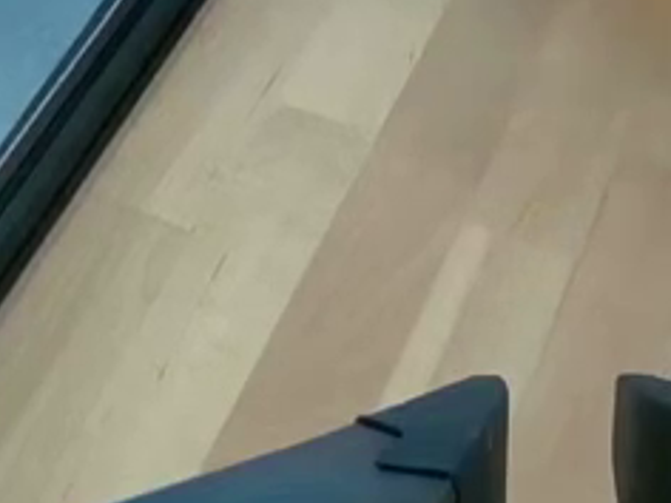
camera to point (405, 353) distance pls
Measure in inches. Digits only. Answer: 13.5
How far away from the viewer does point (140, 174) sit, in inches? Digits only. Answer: 15.6
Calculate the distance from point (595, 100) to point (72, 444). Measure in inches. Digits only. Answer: 9.7
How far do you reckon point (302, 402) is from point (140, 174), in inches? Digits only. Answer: 4.9
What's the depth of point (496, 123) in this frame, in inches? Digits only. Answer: 15.1
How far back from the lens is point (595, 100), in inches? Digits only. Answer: 15.0
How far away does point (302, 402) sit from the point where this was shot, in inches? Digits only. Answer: 13.3
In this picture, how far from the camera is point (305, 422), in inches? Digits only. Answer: 13.2
